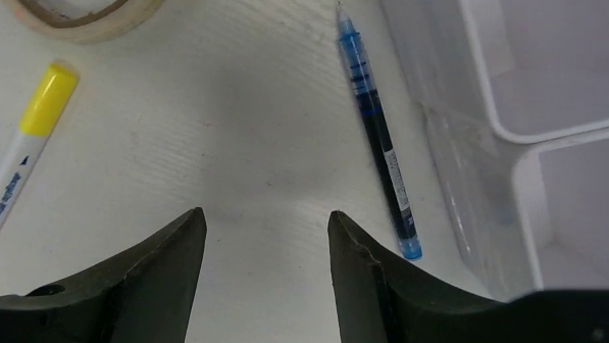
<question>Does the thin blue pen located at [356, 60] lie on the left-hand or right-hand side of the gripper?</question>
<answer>right</answer>
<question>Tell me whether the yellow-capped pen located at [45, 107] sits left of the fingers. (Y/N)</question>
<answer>Y</answer>
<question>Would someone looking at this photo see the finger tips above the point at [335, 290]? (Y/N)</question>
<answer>Y</answer>
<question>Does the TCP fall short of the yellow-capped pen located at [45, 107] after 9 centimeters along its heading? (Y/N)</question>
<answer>N</answer>
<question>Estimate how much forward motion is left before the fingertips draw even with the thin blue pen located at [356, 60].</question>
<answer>about 6.4 centimeters</answer>
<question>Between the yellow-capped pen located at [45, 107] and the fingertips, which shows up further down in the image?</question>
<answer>the fingertips</answer>
